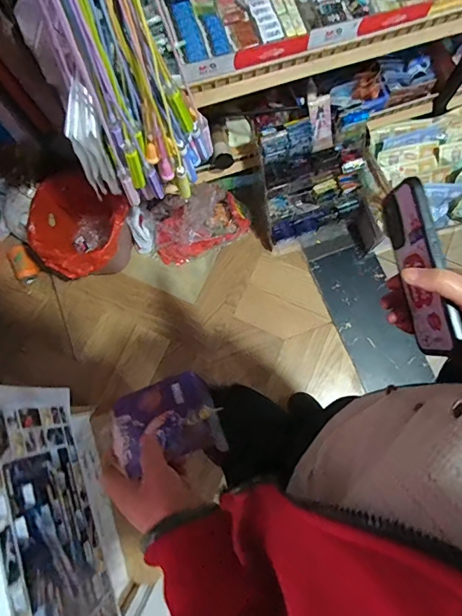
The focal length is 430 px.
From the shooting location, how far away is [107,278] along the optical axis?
1355 millimetres

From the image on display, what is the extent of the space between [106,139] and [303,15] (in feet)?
1.588

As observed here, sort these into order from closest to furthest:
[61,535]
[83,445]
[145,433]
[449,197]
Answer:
[145,433] → [61,535] → [83,445] → [449,197]

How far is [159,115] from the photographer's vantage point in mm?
779

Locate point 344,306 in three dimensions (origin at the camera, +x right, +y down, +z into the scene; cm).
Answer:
(35.5, -0.6, 133.8)

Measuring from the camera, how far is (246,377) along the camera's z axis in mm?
1338

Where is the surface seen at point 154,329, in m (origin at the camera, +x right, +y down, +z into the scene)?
(-0.233, 0.062, 1.335)

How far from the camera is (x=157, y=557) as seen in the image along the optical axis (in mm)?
383

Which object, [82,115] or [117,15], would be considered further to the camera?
[82,115]

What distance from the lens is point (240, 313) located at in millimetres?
1345

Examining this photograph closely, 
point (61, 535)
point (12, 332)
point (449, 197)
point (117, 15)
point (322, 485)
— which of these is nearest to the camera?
point (322, 485)

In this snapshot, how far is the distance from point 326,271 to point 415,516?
3.927 feet

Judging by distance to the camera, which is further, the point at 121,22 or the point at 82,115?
the point at 82,115

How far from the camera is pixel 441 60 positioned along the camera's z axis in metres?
1.117

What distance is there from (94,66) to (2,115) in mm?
635

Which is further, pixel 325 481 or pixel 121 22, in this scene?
pixel 121 22

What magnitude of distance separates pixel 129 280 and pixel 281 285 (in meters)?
0.475

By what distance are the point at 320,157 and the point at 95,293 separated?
782 millimetres

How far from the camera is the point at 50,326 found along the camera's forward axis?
1350 millimetres

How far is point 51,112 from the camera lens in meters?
1.185

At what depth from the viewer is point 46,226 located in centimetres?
120.2

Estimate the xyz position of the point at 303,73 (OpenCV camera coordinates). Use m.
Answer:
(0.159, -0.514, 0.904)

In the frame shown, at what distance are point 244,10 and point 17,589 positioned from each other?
103.3 cm
